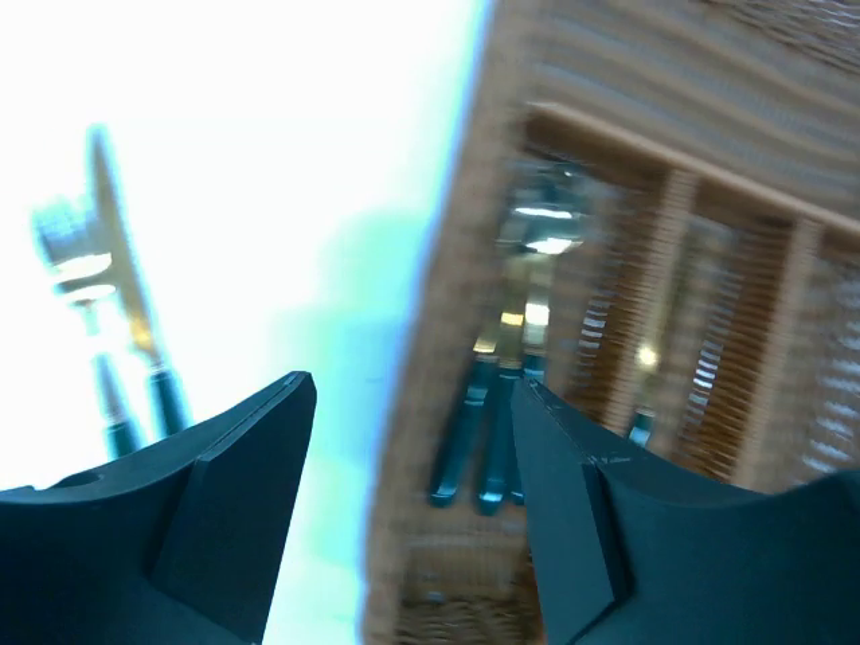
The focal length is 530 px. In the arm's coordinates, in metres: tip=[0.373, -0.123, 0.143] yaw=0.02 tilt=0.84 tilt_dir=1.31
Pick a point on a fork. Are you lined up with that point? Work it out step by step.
Fork: pixel (70, 235)
Going straight down, the gripper lands at: (346, 338)
Error right in the picture ≈ -0.123 m
Error up in the picture ≈ 0.049 m
Picture right, in the arm's axes = (cos(yaw), sin(yaw)) = (cos(0.02), sin(0.02)) = (1.000, 0.020)
Picture up, in the arm's axes = (-sin(yaw), cos(yaw)) = (-0.020, 1.000)
Move = error right × picture right + error up × picture up = -0.123 × (1.000, 0.020) + 0.049 × (-0.020, 1.000) = (-0.124, 0.047) m
New position = tip + move = (0.373, -0.123) + (-0.124, 0.047) = (0.249, -0.076) m
Length of the move = √((-0.124)² + 0.047²) = 0.133 m
Lined up (within 0.02 m)? 0.133 ≥ 0.02, so no
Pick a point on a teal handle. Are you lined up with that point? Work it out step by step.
Teal handle: pixel (458, 444)
Going straight down, the gripper lands at: (346, 338)
Error right in the picture ≈ 0.056 m
Error up in the picture ≈ -0.056 m
Picture right, in the arm's axes = (cos(yaw), sin(yaw)) = (cos(0.02), sin(0.02)) = (1.000, 0.020)
Picture up, in the arm's axes = (-sin(yaw), cos(yaw)) = (-0.020, 1.000)
Move = error right × picture right + error up × picture up = 0.056 × (1.000, 0.020) + (-0.056) × (-0.020, 1.000) = (0.057, -0.055) m
New position = tip + move = (0.373, -0.123) + (0.057, -0.055) = (0.430, -0.178) m
Length of the move = √(0.057² + (-0.055)²) = 0.079 m
Lined up (within 0.02 m)? 0.079 ≥ 0.02, so no
